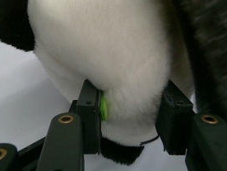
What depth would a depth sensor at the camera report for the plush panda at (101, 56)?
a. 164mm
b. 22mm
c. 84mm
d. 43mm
c
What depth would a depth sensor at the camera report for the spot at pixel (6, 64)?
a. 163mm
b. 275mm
a
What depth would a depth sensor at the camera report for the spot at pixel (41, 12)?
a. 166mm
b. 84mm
b
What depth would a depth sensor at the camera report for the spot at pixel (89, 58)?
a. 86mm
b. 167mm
a
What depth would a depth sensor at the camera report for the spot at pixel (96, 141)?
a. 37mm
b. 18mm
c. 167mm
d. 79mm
d
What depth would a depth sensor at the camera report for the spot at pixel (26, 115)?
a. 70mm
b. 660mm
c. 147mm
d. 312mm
c
